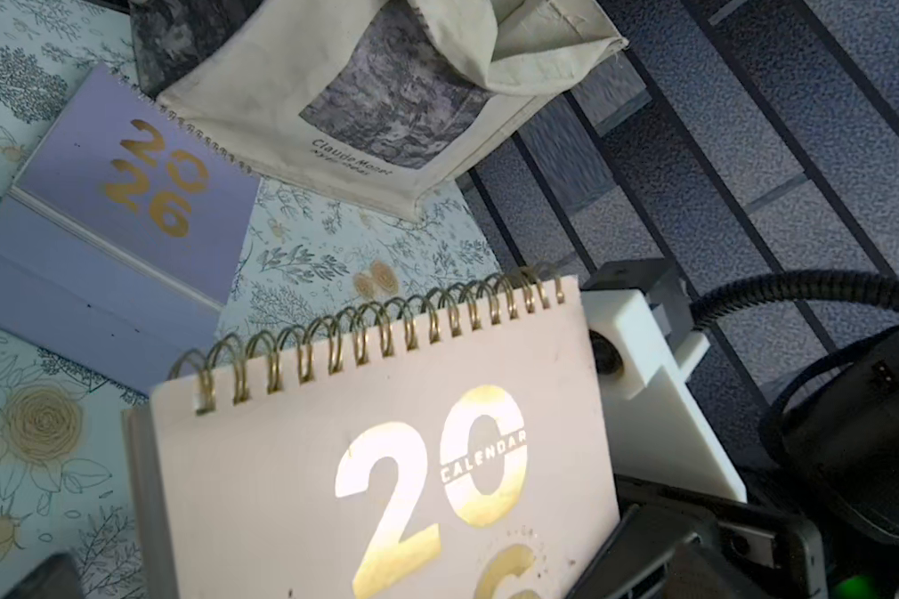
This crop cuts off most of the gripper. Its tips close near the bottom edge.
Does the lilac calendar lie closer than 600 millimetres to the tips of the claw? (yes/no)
yes
